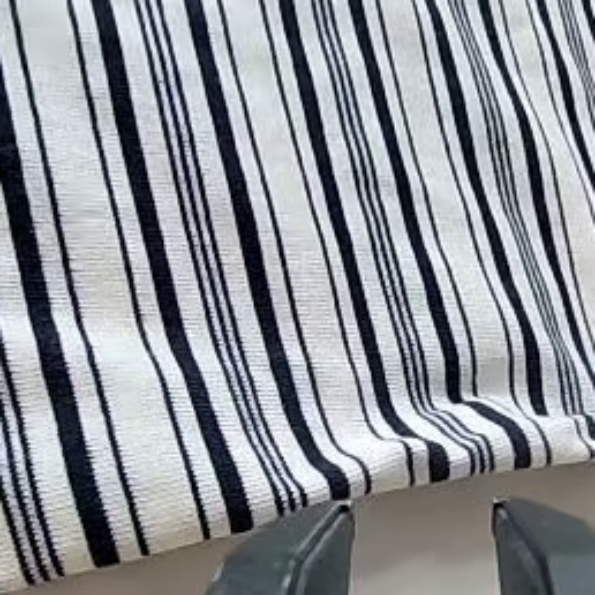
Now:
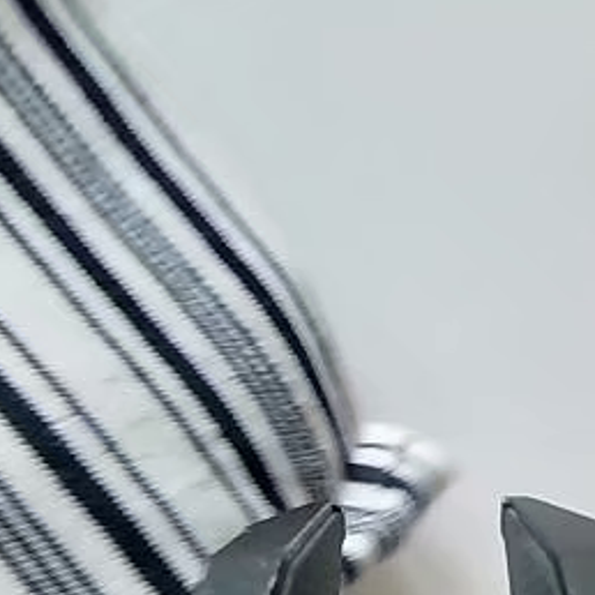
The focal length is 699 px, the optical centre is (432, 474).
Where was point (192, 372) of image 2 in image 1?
moved
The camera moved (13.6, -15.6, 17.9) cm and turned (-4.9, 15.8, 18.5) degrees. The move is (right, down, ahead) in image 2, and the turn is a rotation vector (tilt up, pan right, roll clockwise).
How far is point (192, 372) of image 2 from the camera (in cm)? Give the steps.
Same point in image 1: it moved, so can't triangulate
Depth by eye: about 10.8 cm
